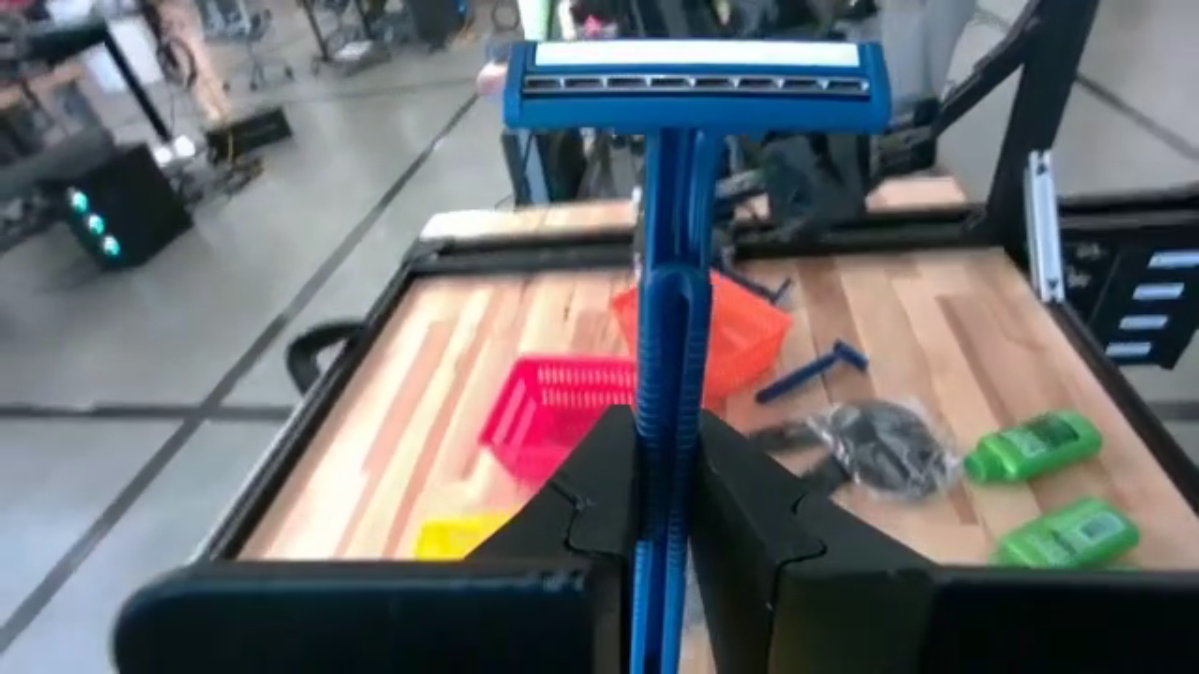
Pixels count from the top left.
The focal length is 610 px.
Okay, and how long is the green bottle seen at (1021, 452)? In millimetres, please. Return JSON.

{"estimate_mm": 101}

The green bottle seen at (1021, 452) — how wide is it in reality? In millimetres, please. Return JSON.

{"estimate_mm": 37}

What distance separates the green bottle seen at (1021, 452) from the camera? In millimetres, please. Return JSON.

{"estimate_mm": 454}

